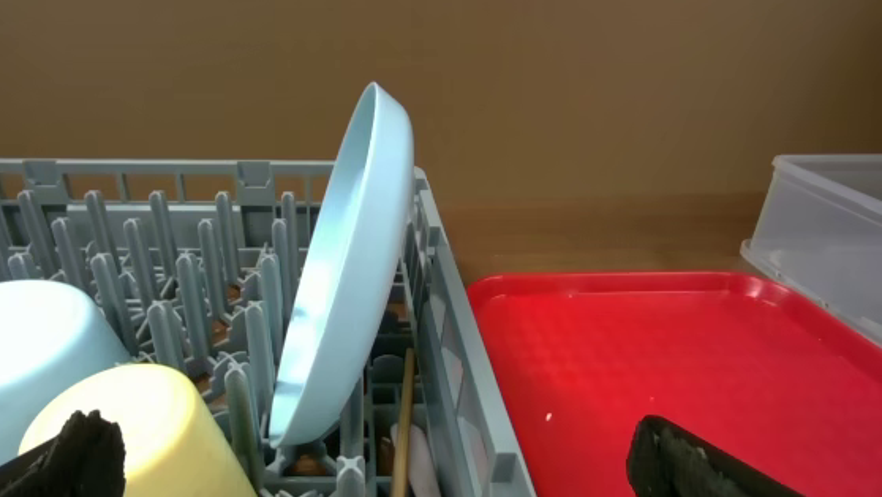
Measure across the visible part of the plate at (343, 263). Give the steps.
Actual size ≈ 14.5 cm
Edges: (296, 443), (399, 104)
Apparent size = √((399 - 296)² + (443 - 104)²) = 354 px
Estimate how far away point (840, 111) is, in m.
0.64
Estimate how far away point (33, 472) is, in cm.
7.2
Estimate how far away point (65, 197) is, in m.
0.46
